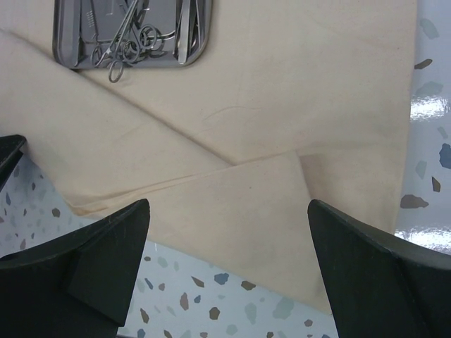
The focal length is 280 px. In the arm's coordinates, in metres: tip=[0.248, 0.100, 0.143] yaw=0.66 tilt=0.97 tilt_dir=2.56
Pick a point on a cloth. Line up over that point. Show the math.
Cloth: at (307, 77)
Spot straight below the gripper: (285, 195)
Error right in the picture ~ 0.022 m
Error up in the picture ~ 0.108 m
Picture right, in the arm's axes = (cos(yaw), sin(yaw)) = (cos(0.66), sin(0.66)) = (0.790, 0.613)
Picture up, in the arm's axes = (-sin(yaw), cos(yaw)) = (-0.613, 0.790)
Move = error right * picture right + error up * picture up = 0.022 * (0.790, 0.613) + 0.108 * (-0.613, 0.790) = (-0.049, 0.099) m
Target = tip + move = (0.248, 0.100) + (-0.049, 0.099) = (0.199, 0.199) m
Length of the move = sqrt((-0.049)**2 + 0.099**2) = 0.110 m
Lined up already (within 0.02 m)? 0.110 >= 0.02, so no
